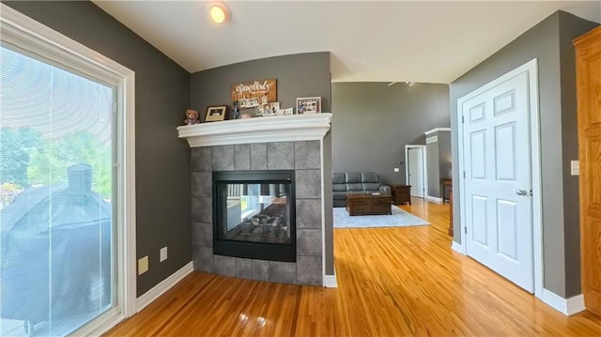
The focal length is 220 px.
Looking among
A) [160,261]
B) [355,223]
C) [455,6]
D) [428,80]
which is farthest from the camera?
[355,223]

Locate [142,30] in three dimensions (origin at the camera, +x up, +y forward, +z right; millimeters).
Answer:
(1104, 1783, -1265)

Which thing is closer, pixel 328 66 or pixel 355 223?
pixel 328 66

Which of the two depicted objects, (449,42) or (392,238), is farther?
(392,238)

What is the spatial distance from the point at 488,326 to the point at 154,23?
10.8 feet

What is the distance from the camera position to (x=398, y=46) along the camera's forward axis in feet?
7.00

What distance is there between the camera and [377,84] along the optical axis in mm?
8047

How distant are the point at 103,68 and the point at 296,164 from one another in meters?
1.61

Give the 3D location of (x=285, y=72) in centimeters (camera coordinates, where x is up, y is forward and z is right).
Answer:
(97, 226, -16)

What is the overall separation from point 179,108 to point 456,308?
308 centimetres

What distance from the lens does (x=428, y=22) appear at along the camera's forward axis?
178cm

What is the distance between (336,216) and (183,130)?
397 centimetres

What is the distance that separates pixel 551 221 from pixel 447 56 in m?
1.75

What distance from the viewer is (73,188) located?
144 centimetres

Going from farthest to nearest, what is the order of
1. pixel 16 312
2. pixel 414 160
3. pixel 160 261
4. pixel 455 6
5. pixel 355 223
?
1. pixel 414 160
2. pixel 355 223
3. pixel 160 261
4. pixel 455 6
5. pixel 16 312

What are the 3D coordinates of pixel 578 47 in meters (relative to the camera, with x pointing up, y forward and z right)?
(0.91, 1.67, 2.08)

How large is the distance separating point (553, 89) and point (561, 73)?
0.38 ft

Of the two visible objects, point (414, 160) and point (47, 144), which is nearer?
point (47, 144)

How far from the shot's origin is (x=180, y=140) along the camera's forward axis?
2328 millimetres

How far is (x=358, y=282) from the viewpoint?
2186mm

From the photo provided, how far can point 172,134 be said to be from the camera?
7.23 feet

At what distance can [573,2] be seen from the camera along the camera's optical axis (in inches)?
62.3

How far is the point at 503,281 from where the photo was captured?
2148 millimetres
